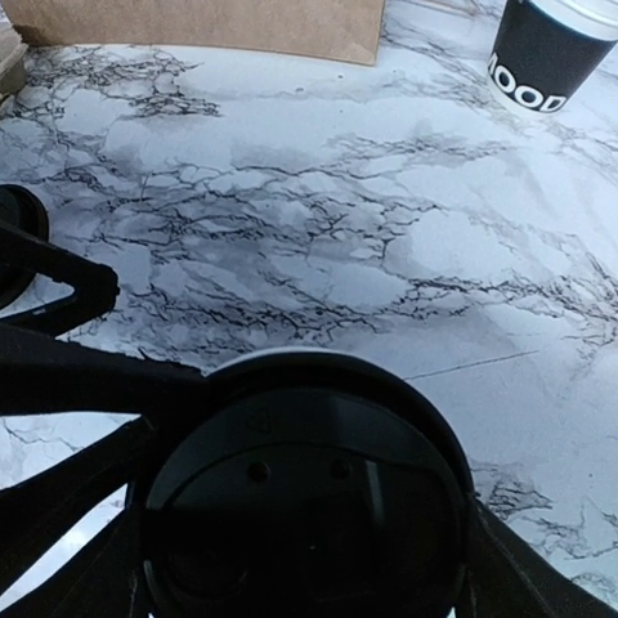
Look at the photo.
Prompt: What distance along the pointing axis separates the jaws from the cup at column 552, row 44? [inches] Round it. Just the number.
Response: 7

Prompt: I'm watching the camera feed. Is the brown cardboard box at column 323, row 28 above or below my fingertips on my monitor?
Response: above

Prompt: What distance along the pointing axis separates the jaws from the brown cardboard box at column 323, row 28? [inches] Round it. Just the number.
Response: 10

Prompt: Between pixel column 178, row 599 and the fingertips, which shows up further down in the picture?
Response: pixel column 178, row 599

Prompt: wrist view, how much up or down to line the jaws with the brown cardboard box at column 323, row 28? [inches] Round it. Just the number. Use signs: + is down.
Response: -6

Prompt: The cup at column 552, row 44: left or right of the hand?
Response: right

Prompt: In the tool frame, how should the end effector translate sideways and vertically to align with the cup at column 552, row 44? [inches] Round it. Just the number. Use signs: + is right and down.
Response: (6, -5)

